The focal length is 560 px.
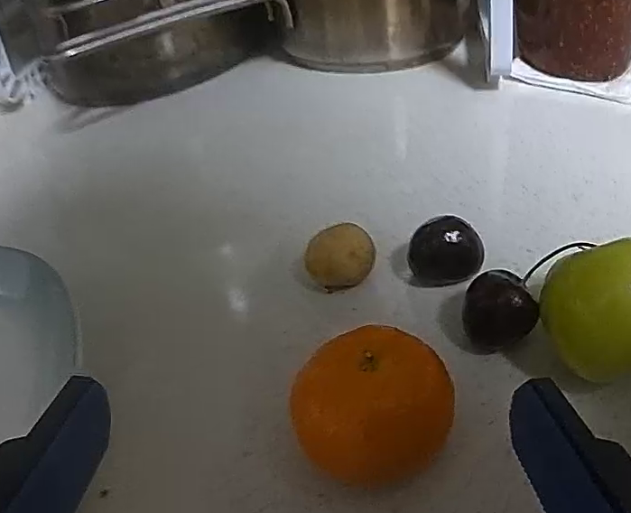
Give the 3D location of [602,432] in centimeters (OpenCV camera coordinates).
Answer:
(9.3, 5.8, 15.7)

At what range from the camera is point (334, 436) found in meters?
0.141

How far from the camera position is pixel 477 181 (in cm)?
26.4

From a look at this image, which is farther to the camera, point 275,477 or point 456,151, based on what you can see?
point 456,151

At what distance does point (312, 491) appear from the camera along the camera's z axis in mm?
159

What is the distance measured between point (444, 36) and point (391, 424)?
310 mm

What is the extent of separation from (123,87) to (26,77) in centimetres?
12.2

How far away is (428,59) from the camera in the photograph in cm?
37.1

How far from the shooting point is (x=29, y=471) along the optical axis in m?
0.074

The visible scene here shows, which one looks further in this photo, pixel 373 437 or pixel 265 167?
pixel 265 167

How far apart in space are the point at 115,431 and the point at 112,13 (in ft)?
0.924

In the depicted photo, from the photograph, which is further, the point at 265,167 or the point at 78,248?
the point at 265,167

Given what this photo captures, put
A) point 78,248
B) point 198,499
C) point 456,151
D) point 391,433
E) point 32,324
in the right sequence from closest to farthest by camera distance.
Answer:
point 391,433 → point 198,499 → point 32,324 → point 78,248 → point 456,151

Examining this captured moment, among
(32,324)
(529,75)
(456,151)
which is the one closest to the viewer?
(32,324)

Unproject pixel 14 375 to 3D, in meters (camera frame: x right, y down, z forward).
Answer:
(-0.119, 0.049, 0.195)

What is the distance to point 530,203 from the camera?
0.246 meters

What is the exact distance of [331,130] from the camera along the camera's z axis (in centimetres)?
31.7

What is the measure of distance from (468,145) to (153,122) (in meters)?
0.207

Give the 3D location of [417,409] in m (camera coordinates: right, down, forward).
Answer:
(0.027, 0.040, 0.140)

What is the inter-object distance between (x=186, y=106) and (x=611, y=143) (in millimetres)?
277

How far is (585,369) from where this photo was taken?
0.509ft

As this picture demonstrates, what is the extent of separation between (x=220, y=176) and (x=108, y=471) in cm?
17.2

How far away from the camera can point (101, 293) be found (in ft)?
0.777
